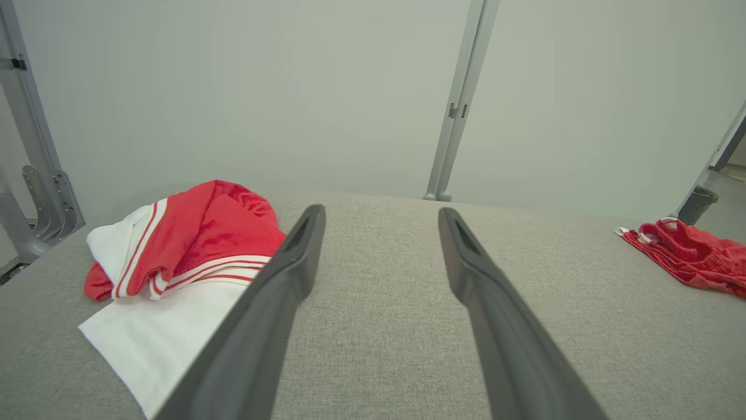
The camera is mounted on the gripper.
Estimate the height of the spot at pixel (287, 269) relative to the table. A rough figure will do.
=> It's 16 cm up.
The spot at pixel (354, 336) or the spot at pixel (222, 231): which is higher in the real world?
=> It's the spot at pixel (222, 231).
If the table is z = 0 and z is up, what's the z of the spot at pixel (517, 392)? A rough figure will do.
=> It's 16 cm up.
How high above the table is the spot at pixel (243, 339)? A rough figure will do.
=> It's 16 cm up.
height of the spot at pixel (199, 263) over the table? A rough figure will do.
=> Its height is 2 cm.
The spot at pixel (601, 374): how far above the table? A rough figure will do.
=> Its height is 0 cm.
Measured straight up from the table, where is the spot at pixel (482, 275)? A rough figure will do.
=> Its height is 16 cm.
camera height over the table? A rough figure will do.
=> The camera is at 21 cm.
